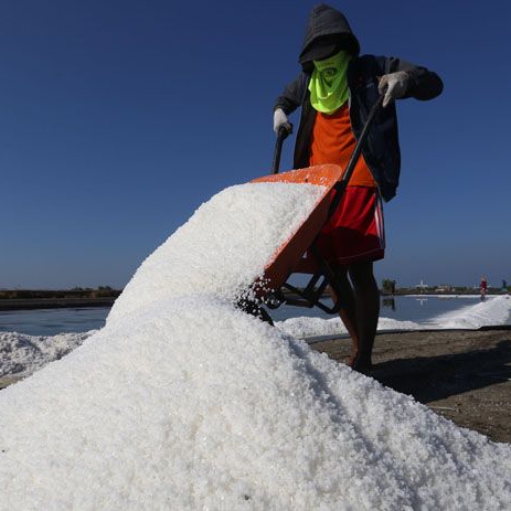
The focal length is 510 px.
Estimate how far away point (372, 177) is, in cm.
197.0
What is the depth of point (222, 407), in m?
1.038
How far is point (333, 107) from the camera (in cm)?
217.2
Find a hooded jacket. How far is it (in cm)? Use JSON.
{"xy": [359, 98], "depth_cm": 204.8}
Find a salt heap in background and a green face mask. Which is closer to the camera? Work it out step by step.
Salt heap in background: pixel (9, 355), depth ≈ 268.1 cm
Green face mask: pixel (330, 83), depth ≈ 216.2 cm
Compare the depths: 216.2 < 268.1
Closer: green face mask
